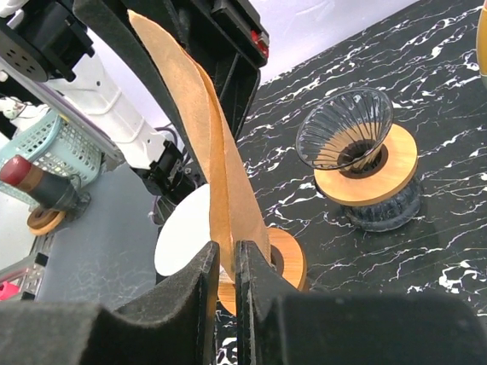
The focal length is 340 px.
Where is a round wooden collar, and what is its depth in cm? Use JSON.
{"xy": [370, 189], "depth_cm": 37.3}
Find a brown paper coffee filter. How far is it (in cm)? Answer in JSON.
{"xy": [236, 219], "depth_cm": 14.7}
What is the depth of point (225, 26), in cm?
19.1
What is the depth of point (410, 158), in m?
0.370
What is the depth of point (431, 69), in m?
0.566
